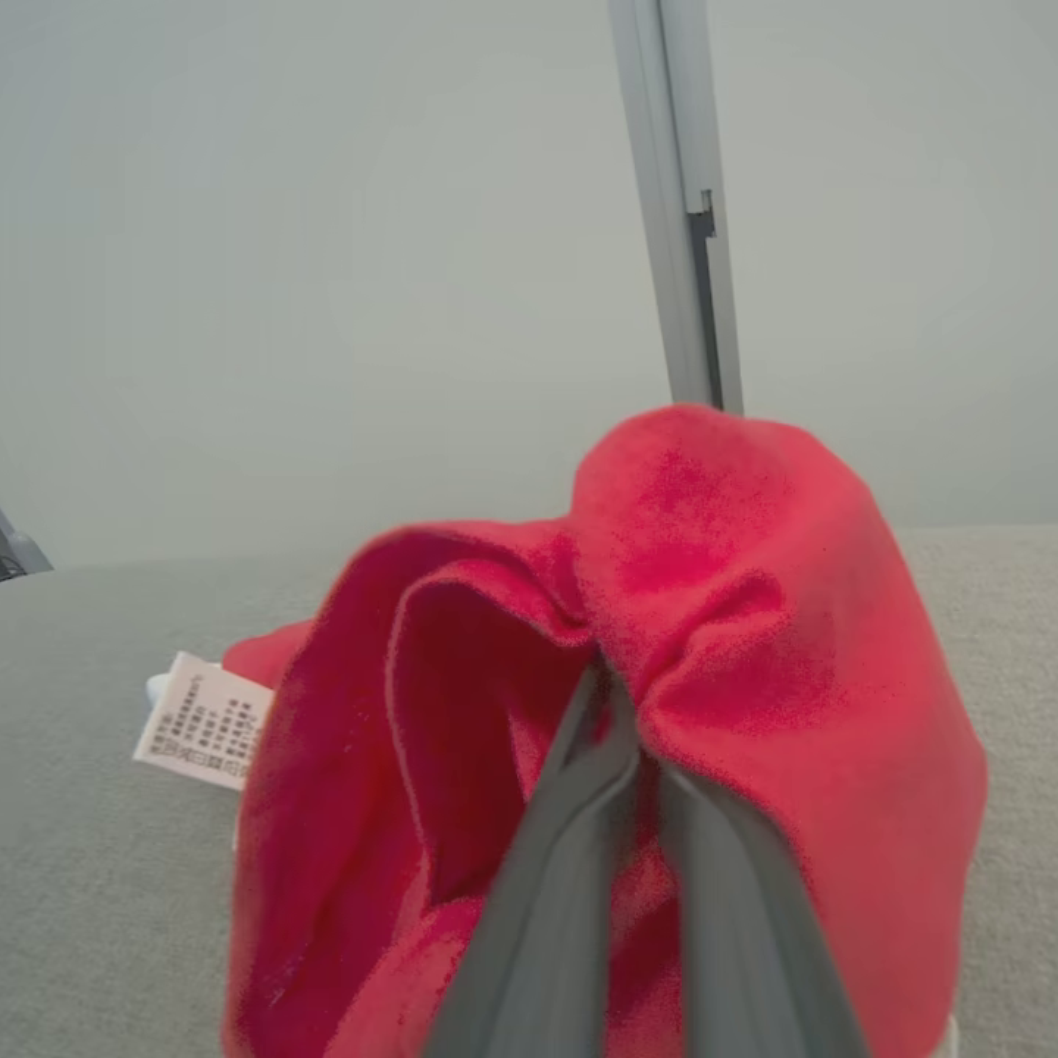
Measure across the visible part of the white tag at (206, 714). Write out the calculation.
True size ≈ 3.4 cm
Opposite edges: (186, 774), (222, 668)
Size in pixels = √((222 - 186)² + (774 - 668)²) = 112 px
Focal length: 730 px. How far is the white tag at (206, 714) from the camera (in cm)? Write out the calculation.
Distance from the camera = focal length · true size / size in pixels = 730 · 3.4 / 112 = 22.2 cm
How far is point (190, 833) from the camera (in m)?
0.254
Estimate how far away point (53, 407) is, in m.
0.873
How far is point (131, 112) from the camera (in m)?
0.644
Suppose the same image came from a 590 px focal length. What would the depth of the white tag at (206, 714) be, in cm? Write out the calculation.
Distance from the camera = focal length · true size / size in pixels = 590 · 3.4 / 112 = 17.9 cm
